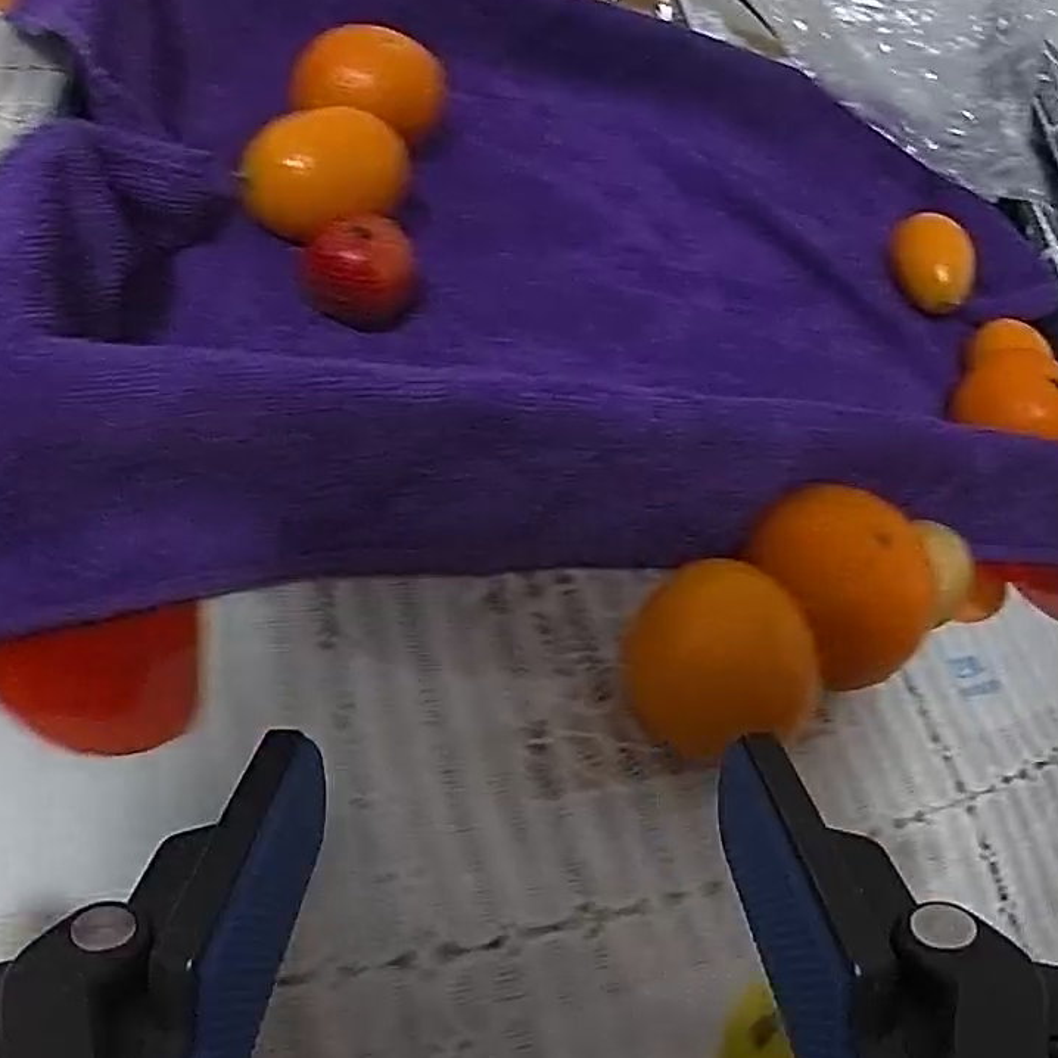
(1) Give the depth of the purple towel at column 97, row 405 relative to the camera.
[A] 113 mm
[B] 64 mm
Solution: [A] 113 mm
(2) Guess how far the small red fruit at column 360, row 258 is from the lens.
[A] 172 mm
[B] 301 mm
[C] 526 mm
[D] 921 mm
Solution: [A] 172 mm
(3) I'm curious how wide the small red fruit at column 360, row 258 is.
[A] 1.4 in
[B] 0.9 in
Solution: [B] 0.9 in
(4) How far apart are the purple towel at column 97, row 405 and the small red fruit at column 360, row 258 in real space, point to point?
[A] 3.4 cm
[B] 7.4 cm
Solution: [B] 7.4 cm
